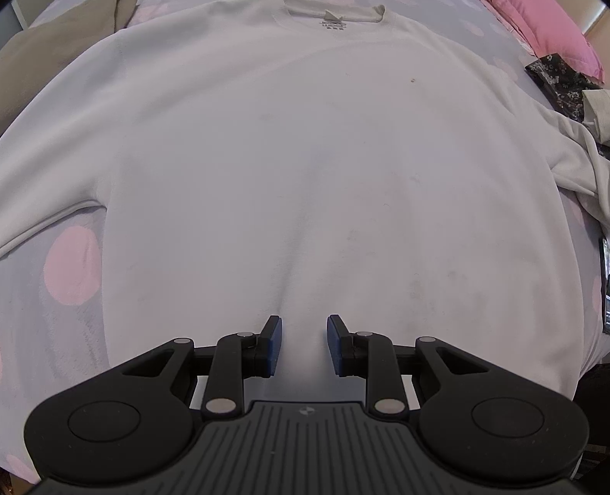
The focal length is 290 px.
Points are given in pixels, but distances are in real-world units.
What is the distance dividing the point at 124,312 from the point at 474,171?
33.3 centimetres

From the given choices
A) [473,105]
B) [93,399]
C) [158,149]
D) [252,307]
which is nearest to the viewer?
[93,399]

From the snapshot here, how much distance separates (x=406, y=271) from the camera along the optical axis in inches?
8.19

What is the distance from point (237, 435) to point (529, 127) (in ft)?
1.56

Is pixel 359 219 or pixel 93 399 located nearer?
pixel 93 399

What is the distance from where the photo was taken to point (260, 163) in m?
0.22

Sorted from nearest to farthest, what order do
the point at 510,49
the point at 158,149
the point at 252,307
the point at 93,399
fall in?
the point at 93,399, the point at 252,307, the point at 158,149, the point at 510,49

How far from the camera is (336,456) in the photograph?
0.04 meters

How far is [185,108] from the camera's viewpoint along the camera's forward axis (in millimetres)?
232

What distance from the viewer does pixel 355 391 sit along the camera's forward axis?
17.4 centimetres

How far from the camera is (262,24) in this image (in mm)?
287

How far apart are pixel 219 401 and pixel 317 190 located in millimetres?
180

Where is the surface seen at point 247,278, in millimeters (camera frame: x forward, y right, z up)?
(192, -39, -21)

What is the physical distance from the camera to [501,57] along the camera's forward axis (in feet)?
1.31

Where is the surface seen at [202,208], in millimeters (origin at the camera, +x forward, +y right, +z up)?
(205, -76, 29)

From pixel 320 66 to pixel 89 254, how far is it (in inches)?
11.49

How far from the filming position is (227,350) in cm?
9.0

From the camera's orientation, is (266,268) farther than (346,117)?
No

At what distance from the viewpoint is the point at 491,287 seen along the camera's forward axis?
0.21 meters

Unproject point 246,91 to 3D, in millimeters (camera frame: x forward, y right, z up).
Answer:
(244, -56, 151)

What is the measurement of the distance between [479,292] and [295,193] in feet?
0.57

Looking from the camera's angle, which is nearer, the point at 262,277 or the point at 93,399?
the point at 93,399

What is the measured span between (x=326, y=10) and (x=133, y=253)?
1.315ft
